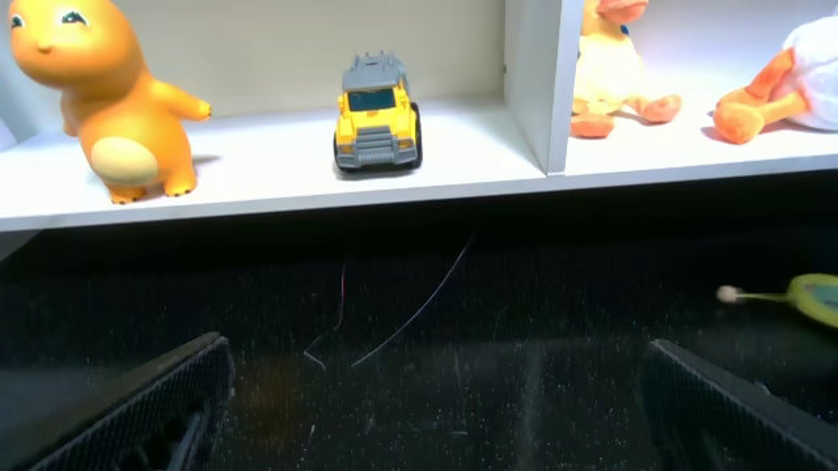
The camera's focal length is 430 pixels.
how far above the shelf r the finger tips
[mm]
64
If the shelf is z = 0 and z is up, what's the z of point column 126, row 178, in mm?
25
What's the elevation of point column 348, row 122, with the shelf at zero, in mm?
38
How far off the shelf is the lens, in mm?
150
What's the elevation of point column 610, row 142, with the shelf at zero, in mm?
0
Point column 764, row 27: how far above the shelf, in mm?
45
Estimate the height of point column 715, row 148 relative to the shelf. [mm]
0
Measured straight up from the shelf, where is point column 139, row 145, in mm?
46
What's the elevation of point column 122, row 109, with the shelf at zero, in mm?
69
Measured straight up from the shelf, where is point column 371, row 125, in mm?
37
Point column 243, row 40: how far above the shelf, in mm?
74
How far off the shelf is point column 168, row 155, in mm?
33
